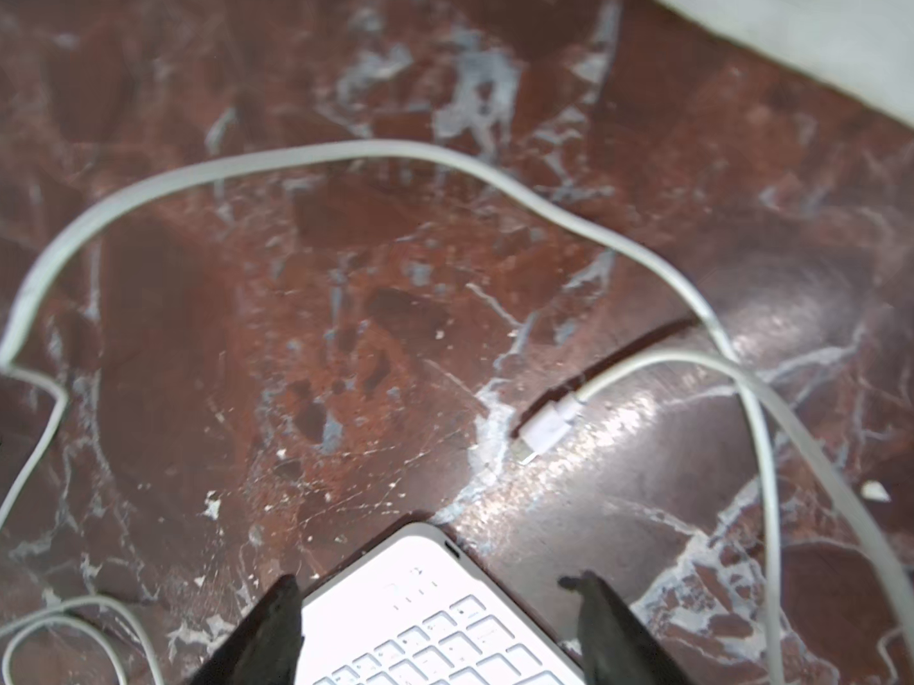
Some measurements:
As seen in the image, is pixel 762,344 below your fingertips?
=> no
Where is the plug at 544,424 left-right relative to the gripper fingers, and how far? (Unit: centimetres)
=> 3.4 to the right
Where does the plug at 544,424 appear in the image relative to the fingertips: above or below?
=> above
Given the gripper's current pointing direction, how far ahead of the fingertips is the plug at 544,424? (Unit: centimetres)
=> 5.4
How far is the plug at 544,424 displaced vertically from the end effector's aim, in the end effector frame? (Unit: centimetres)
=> 0.3 up
